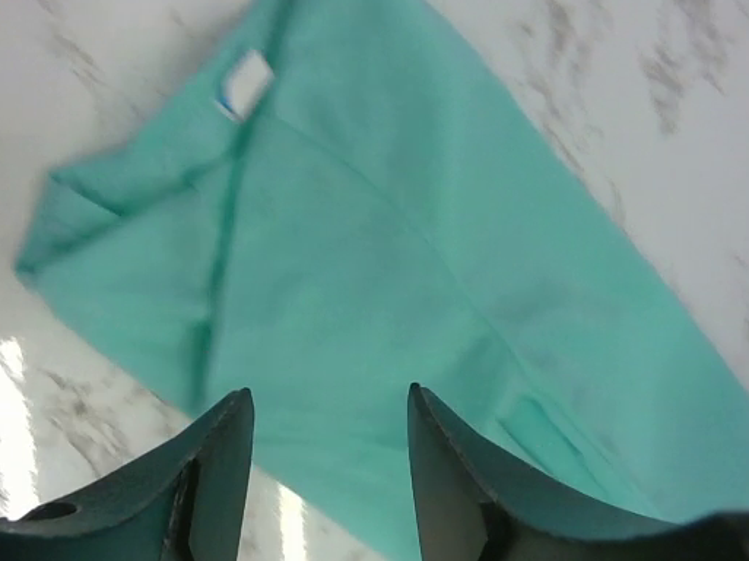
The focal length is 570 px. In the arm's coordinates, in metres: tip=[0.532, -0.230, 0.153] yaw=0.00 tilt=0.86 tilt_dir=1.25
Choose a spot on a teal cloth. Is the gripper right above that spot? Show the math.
Teal cloth: pixel (340, 249)
Spot straight below the gripper: (245, 356)
Gap right in the image ≈ 0.046 m
Gap up in the image ≈ 0.048 m
Image right, in the arm's axes = (cos(yaw), sin(yaw)) = (cos(0.00), sin(0.00)) = (1.000, 0.000)
Image up, in the arm's axes = (-sin(yaw), cos(yaw)) = (0.000, 1.000)
Move = gap right × image right + gap up × image up = 0.046 × (1.000, 0.000) + 0.048 × (0.000, 1.000) = (0.046, 0.048) m
Goal = tip + move = (0.532, -0.230) + (0.046, 0.048) = (0.578, -0.182) m
Distance to move = √(0.046² + 0.048²) = 0.066 m
Lined up (within 0.02 m)? 0.066 ≥ 0.02, so no
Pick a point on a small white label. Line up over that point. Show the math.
Small white label: pixel (248, 78)
Spot straight below the gripper: (245, 356)
Gap right in the image ≈ 0.002 m
Gap up in the image ≈ 0.120 m
Image right, in the arm's axes = (cos(yaw), sin(yaw)) = (cos(0.00), sin(0.00)) = (1.000, 0.000)
Image up, in the arm's axes = (-sin(yaw), cos(yaw)) = (0.000, 1.000)
Move = gap right × image right + gap up × image up = 0.002 × (1.000, 0.000) + 0.120 × (0.000, 1.000) = (0.002, 0.120) m
Goal = tip + move = (0.532, -0.230) + (0.002, 0.120) = (0.534, -0.110) m
Distance to move = √(0.002² + 0.120²) = 0.120 m
Lined up already (within 0.02 m)? 0.120 ≥ 0.02, so no
